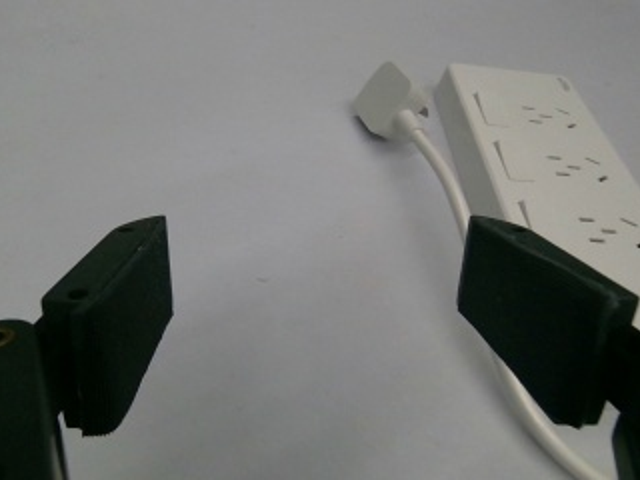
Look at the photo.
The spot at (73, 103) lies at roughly 9.5 in from the camera.
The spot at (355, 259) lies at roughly 8.4 in from the camera.
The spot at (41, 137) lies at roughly 8.8 in from the camera.
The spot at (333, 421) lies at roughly 6.6 in from the camera.
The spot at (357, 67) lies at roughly 12.4 in from the camera.
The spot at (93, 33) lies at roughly 11.2 in from the camera.
